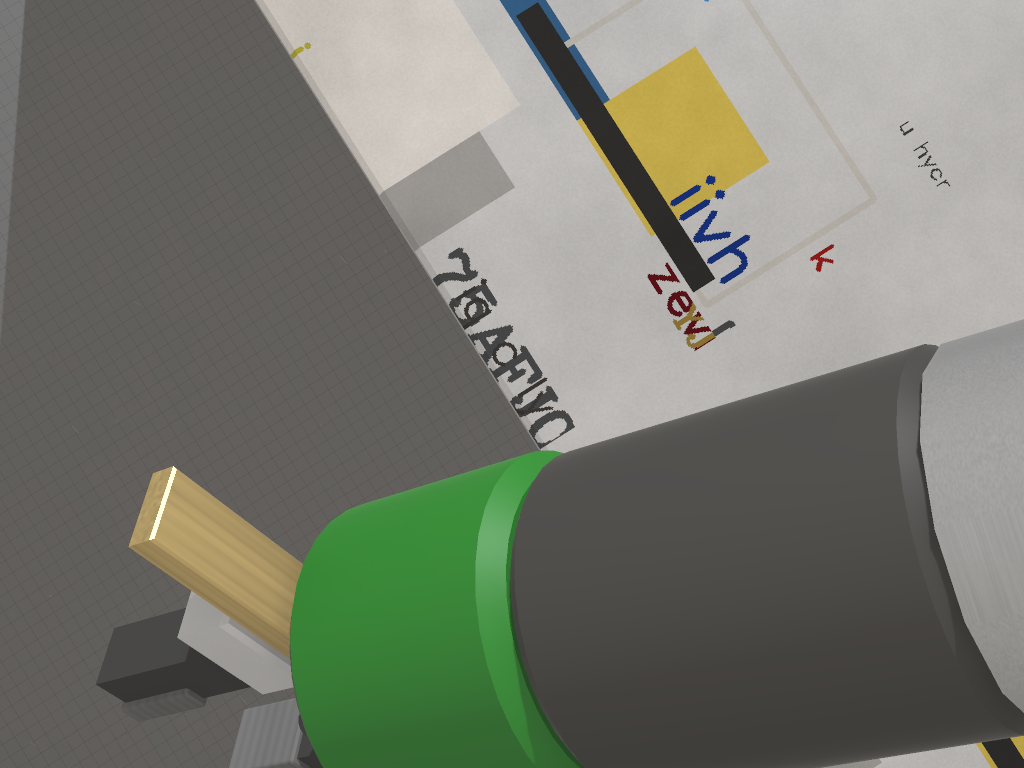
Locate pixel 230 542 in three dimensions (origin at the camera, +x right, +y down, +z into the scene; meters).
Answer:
(-0.049, 0.027, 0.273)

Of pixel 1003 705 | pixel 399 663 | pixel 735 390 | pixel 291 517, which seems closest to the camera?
pixel 1003 705

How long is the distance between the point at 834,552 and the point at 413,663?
0.075 meters

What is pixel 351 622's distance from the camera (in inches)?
10.47

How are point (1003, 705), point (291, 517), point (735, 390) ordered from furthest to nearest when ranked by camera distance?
point (291, 517) → point (735, 390) → point (1003, 705)

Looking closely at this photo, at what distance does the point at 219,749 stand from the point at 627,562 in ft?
4.019

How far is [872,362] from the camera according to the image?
0.785 feet

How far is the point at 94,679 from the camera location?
4.586 ft

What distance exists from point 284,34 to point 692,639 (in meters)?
0.319

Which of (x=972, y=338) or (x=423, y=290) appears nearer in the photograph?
(x=972, y=338)

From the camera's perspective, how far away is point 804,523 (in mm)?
223

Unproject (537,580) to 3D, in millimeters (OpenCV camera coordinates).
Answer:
(4, 31, 248)

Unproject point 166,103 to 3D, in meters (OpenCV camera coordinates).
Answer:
(-0.310, -0.252, 1.421)

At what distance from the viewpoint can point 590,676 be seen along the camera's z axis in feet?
0.793

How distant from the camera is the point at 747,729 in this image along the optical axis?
23.5 centimetres

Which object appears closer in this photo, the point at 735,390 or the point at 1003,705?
the point at 1003,705

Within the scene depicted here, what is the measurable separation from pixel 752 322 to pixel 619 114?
77mm

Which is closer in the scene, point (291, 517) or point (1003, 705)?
point (1003, 705)

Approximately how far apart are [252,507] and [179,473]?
1154 mm

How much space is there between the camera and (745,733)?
9.28 inches

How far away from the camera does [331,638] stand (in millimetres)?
268

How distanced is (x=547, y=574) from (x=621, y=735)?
1.07 inches

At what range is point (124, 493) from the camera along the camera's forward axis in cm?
140.5
